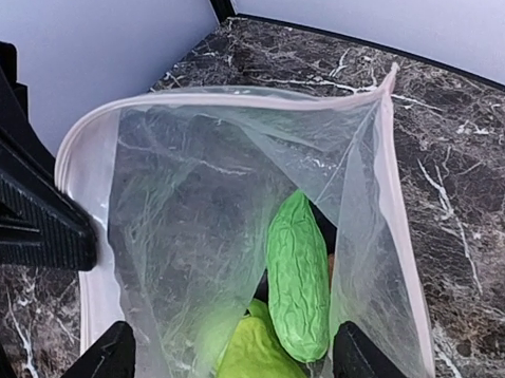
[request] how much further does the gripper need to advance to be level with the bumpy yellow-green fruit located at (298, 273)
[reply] 11 cm
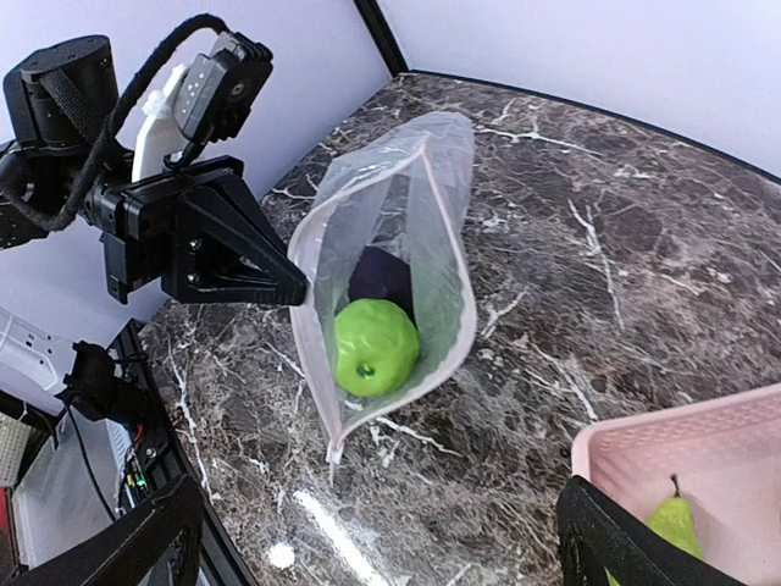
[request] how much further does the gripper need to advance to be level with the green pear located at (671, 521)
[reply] 6 cm
